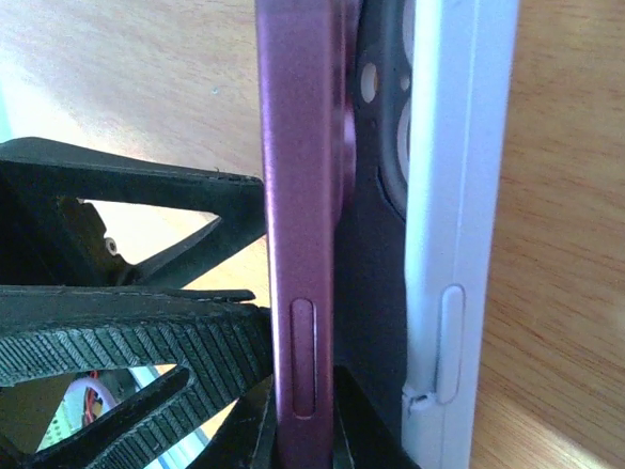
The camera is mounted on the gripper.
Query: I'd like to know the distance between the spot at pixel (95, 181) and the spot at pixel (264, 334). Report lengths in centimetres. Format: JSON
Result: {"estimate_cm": 6.8}
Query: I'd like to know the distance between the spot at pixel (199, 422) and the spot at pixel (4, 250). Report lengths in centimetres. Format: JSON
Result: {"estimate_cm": 8.0}
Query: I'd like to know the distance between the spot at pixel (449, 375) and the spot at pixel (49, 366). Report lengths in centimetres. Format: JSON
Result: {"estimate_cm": 6.7}
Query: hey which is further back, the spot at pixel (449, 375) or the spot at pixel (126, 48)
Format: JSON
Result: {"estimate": "spot at pixel (126, 48)"}
